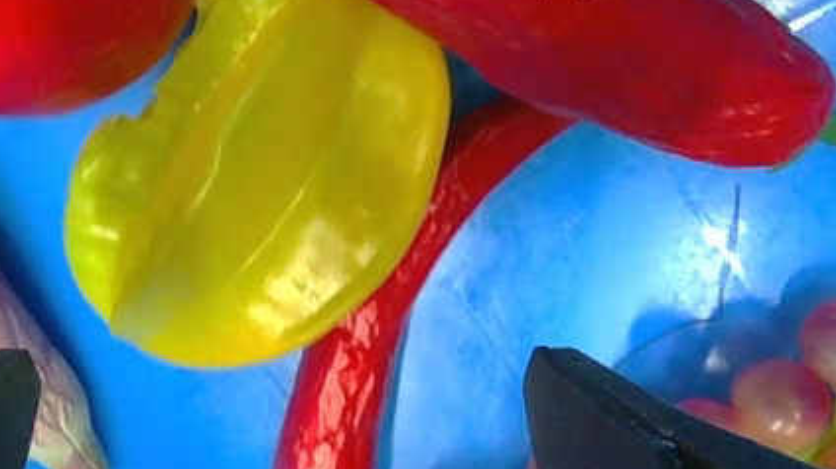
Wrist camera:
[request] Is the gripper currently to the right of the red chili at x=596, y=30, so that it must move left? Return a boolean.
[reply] False
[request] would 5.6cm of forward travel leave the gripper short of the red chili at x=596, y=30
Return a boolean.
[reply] False
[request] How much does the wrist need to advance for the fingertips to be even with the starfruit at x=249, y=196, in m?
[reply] 0.028m
